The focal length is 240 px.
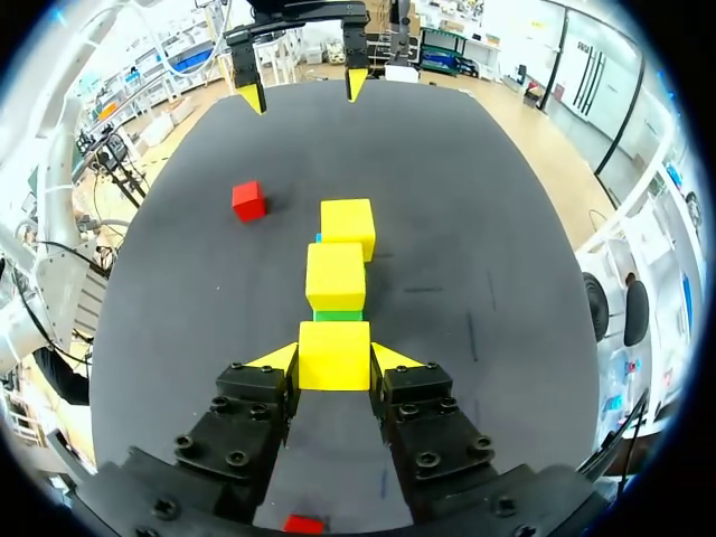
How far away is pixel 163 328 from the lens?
0.192m

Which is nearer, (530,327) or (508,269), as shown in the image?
(530,327)

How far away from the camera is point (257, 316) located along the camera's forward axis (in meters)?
0.199

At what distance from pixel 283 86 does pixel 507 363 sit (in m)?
0.665

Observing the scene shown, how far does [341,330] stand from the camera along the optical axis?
0.097 metres

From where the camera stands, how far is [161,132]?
5.919ft

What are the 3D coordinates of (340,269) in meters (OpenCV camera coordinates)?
(-0.001, 0.004, 0.120)

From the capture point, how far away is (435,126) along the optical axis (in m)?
0.335

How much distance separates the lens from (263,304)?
0.669ft

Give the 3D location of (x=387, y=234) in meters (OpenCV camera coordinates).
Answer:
(0.044, -0.027, 0.234)

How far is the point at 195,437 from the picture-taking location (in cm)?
4.2

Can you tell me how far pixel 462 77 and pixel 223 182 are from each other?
4.046 meters

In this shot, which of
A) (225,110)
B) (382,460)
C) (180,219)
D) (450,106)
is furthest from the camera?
(225,110)

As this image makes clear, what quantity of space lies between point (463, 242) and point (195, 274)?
0.290 metres

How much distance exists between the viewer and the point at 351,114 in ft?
1.166

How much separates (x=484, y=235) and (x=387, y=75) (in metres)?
2.241

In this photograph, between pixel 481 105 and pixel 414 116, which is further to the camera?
pixel 481 105
